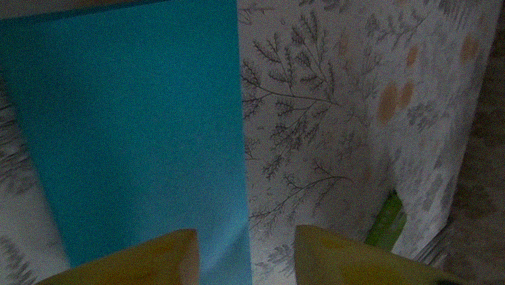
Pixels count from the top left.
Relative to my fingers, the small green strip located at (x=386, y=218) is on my right.
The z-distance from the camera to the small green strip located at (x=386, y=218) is 37.3 centimeters.
